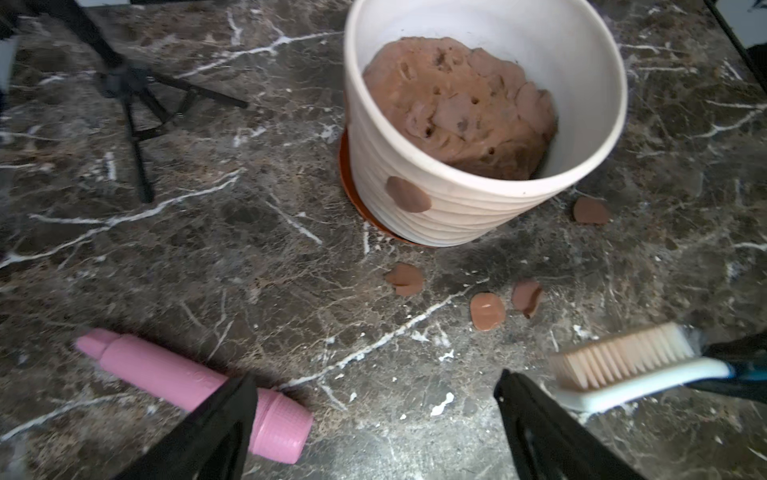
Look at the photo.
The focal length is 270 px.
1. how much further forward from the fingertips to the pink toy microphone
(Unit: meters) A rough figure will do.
0.10 metres.
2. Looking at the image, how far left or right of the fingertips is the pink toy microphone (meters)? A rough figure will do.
Left by 0.21 metres.
